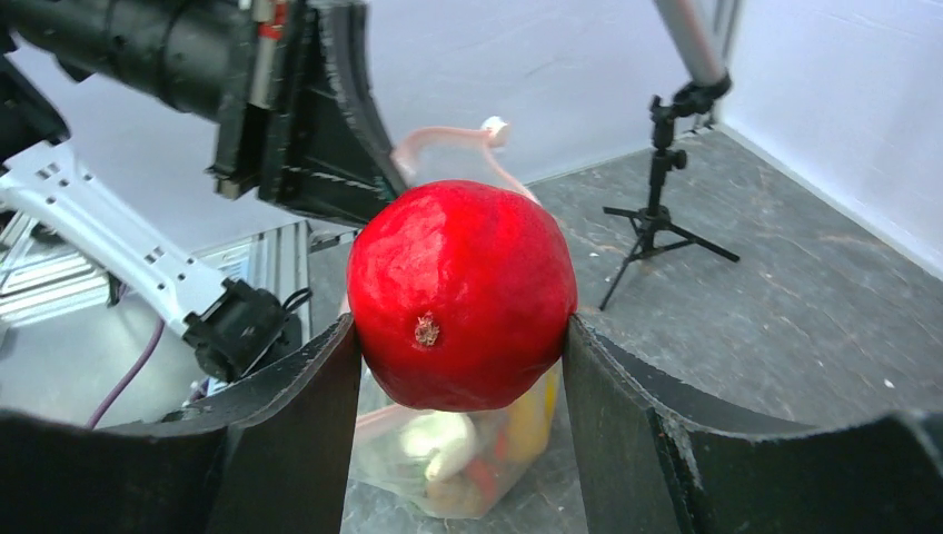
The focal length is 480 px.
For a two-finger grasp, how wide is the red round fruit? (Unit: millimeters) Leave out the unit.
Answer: 64
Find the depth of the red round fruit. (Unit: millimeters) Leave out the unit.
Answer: 118
